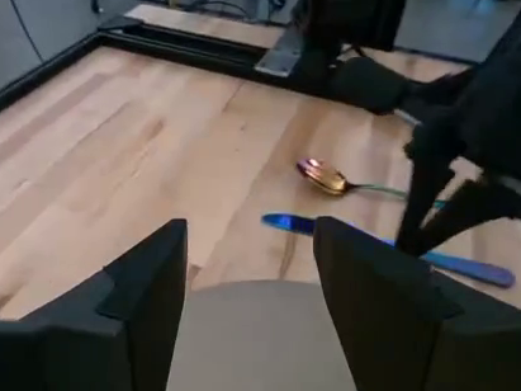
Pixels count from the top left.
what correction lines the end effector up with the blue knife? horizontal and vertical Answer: Right: 23.2 cm, then down: 15.7 cm
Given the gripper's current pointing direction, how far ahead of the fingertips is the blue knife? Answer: 21.6 cm
